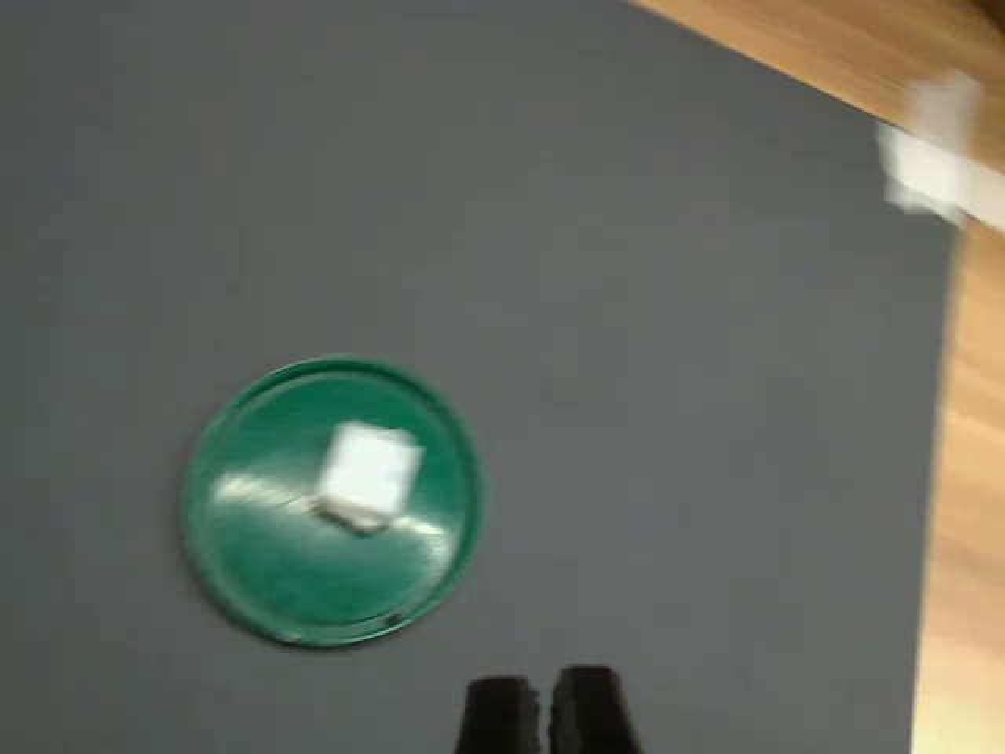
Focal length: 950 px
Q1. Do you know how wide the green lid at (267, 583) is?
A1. approx. 89 mm

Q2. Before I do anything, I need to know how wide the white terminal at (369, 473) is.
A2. approx. 27 mm

